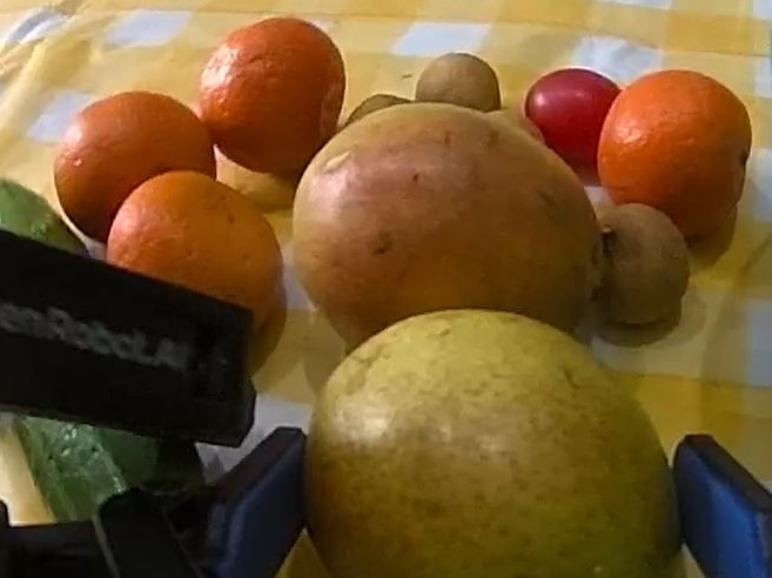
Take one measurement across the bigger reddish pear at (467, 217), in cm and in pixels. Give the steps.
Actual size ≈ 6.4 cm
Opposite edges: (293, 231), (596, 208)
Size in pixels = √((596 − 293)² + (231 − 208)²) = 304 px
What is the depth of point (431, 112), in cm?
18.6
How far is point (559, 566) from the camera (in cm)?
10.7
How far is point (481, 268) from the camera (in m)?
0.170
